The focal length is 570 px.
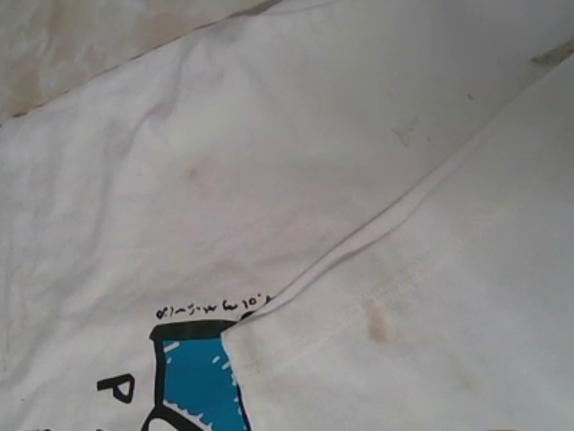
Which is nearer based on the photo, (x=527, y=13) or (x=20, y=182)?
(x=527, y=13)

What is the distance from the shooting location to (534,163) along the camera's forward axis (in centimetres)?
18.4

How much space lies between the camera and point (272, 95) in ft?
0.821

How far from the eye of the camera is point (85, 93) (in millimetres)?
332

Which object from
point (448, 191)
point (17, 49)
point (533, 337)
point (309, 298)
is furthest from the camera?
point (17, 49)

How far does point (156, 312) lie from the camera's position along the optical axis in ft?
0.882

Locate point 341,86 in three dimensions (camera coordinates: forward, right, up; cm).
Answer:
(23.0, 2.2, 5.1)

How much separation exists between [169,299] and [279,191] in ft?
0.254

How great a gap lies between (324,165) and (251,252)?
0.049 meters

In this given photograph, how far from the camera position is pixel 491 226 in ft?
0.617

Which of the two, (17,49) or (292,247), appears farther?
(17,49)

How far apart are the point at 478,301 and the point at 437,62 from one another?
8.7 centimetres

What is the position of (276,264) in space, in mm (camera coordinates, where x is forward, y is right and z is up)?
(234, -4, -20)

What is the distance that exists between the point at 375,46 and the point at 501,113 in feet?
0.192

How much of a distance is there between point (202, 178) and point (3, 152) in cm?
19.1

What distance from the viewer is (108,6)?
332mm

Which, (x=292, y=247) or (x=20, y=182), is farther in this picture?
(x=20, y=182)

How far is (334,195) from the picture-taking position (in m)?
0.224

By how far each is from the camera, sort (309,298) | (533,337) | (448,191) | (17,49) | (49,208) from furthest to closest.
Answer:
(17,49) > (49,208) > (309,298) > (448,191) > (533,337)

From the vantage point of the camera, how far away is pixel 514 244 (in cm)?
18.3

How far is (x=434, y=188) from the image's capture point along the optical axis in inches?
7.92

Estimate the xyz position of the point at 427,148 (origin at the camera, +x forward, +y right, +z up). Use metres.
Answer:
(0.205, 0.050, 0.024)

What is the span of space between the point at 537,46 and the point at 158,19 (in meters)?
0.196
